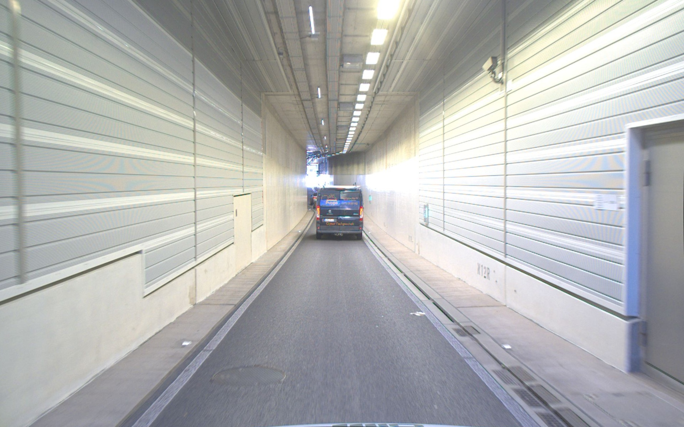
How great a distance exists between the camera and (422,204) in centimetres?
1738

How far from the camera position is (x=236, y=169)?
41.7ft

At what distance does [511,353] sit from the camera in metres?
6.36

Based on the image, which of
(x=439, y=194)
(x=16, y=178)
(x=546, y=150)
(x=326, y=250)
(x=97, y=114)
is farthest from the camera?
(x=326, y=250)

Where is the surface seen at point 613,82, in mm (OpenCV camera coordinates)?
(2622, -1208, 5681)

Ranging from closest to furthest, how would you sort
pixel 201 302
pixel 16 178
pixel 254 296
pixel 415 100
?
pixel 16 178 → pixel 201 302 → pixel 254 296 → pixel 415 100

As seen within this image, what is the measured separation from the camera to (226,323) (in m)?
7.78

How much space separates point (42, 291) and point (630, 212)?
501 centimetres

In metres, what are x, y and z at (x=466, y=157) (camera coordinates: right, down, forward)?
(2.42, -1.03, 11.74)

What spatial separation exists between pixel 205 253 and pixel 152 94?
3396 mm

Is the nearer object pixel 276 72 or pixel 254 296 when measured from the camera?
pixel 254 296

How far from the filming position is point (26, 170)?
3.89 m

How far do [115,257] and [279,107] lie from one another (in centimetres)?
1587

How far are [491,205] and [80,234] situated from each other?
22.9ft

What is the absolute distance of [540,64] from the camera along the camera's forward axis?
7.56m

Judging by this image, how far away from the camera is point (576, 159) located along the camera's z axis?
21.4ft

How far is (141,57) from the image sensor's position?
6.28m

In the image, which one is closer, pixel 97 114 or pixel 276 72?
pixel 97 114

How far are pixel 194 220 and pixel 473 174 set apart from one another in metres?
5.41

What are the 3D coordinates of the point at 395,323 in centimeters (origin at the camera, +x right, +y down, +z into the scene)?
(67, 150, 795)

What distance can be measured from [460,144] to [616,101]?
6.56m

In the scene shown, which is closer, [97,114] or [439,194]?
[97,114]

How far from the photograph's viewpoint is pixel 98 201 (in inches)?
202
